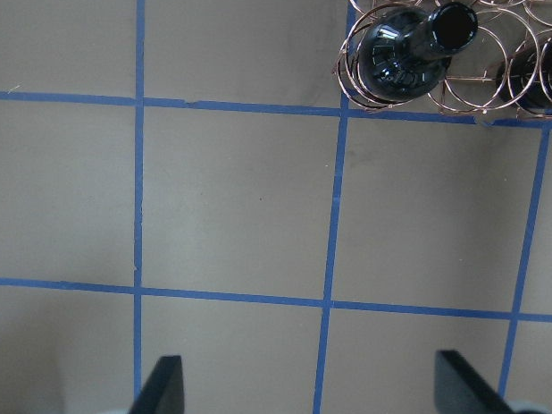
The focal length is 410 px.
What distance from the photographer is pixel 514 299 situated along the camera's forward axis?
519 mm

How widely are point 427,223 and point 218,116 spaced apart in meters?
0.29

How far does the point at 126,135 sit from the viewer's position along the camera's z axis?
0.50m

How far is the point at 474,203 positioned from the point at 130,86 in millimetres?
438

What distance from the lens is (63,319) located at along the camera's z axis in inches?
21.65

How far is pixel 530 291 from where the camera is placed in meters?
0.52

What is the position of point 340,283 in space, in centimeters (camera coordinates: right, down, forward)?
(8.2, 9.8, 52.5)

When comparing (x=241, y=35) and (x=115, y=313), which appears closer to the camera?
(x=241, y=35)

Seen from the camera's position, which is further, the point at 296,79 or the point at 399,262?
the point at 399,262

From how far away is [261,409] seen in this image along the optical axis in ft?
1.84

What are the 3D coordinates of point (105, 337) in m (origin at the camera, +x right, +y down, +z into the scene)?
(-0.227, 0.174, 0.552)

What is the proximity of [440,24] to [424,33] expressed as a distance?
0.01 m

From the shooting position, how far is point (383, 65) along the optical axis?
0.31m

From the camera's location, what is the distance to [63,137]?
0.51 meters

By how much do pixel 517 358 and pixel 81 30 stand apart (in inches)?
26.68

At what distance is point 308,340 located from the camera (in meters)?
0.54

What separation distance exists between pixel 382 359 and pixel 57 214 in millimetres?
459

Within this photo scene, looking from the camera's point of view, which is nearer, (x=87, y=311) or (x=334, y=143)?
(x=334, y=143)

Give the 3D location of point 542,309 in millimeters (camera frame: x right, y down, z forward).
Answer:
(339, 131, 520)

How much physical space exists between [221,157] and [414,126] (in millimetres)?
234

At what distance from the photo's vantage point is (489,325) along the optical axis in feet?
1.73
